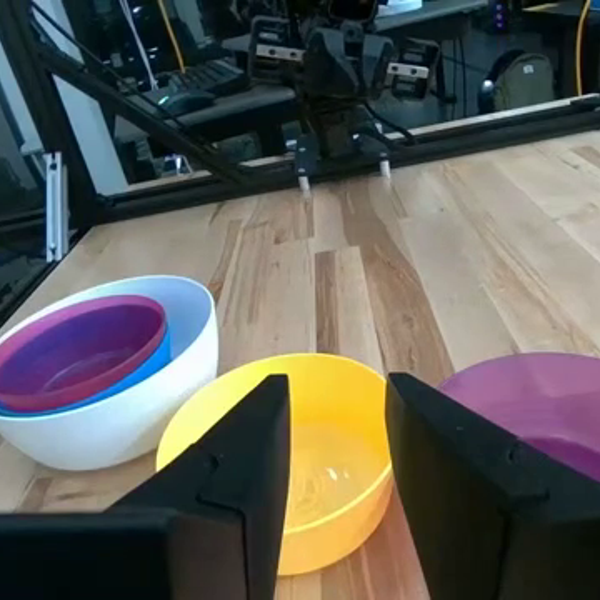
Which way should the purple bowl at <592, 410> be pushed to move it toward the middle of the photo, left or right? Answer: left
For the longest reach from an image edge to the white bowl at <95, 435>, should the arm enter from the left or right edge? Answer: right
